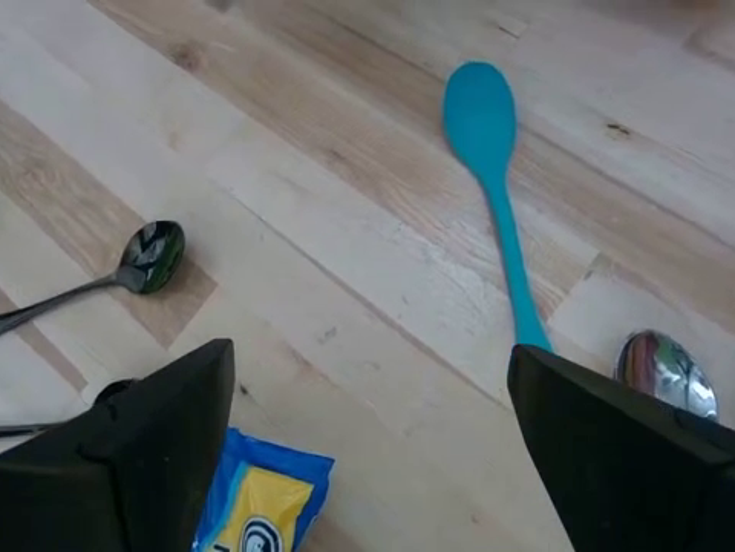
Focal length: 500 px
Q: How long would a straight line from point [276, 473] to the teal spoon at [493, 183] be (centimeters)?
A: approx. 17.3 centimeters
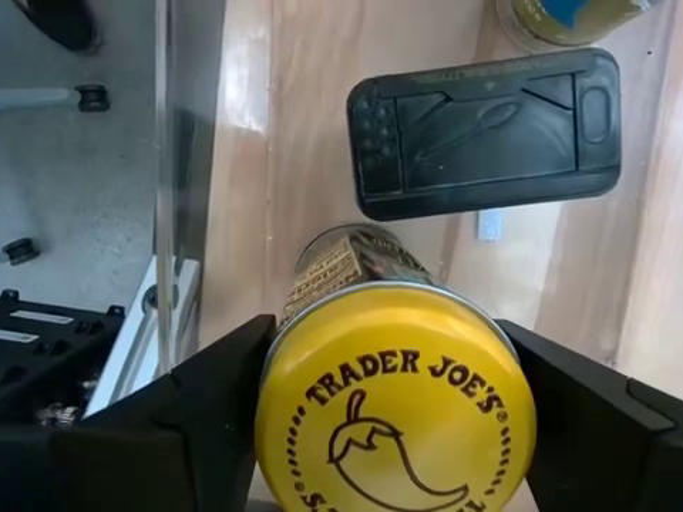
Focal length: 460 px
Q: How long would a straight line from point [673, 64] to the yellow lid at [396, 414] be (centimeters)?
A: approx. 18.3 centimeters
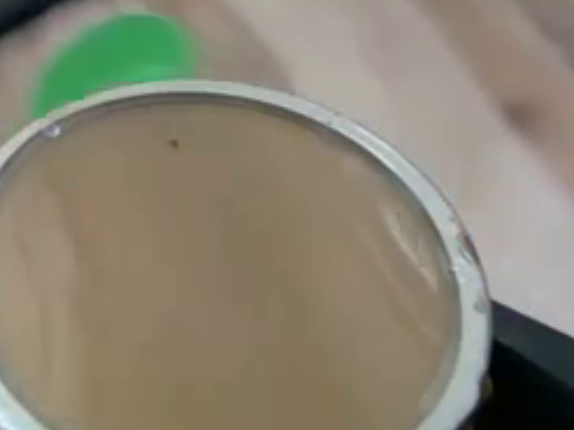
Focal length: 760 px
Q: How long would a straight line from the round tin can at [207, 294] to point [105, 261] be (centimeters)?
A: approx. 1.2 centimeters
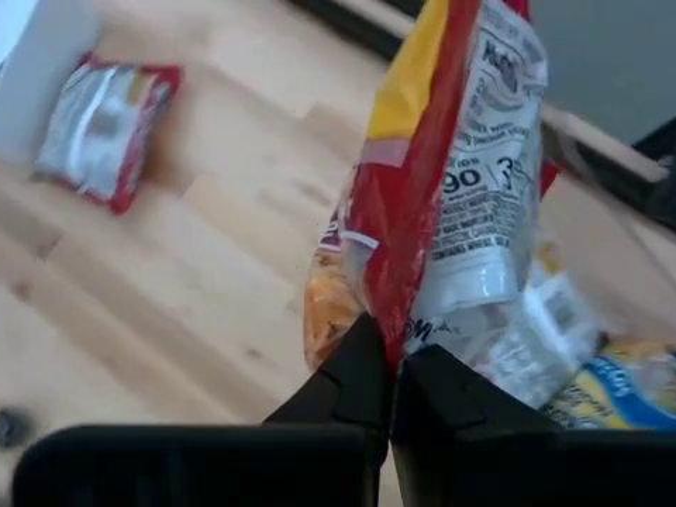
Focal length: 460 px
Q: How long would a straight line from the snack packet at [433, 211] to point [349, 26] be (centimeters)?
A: approx. 40.8 centimeters
